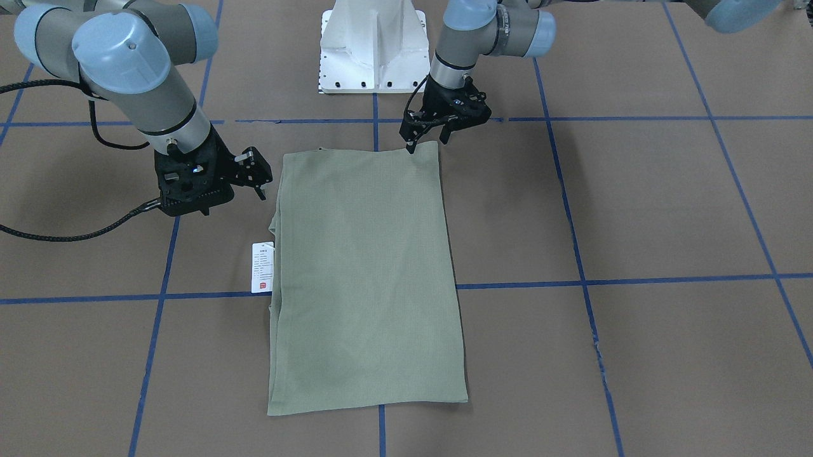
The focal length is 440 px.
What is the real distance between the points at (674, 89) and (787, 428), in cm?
76.0
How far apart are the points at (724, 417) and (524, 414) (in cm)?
34.9
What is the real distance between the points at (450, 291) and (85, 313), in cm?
66.4
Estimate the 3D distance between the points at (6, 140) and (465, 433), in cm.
110.6
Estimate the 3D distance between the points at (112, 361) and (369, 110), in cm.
70.4
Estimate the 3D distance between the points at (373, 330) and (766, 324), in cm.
75.2
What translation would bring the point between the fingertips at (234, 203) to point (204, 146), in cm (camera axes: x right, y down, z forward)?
2.7, -6.1, -16.5
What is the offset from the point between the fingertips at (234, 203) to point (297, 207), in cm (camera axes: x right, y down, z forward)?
5.8, -0.4, 17.5
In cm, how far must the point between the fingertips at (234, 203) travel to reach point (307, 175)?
22.7
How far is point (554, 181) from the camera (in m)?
0.957
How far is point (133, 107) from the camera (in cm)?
46.3
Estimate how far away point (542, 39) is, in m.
0.735
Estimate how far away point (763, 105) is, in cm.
107.1
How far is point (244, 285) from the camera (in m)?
0.822
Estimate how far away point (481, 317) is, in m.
0.819
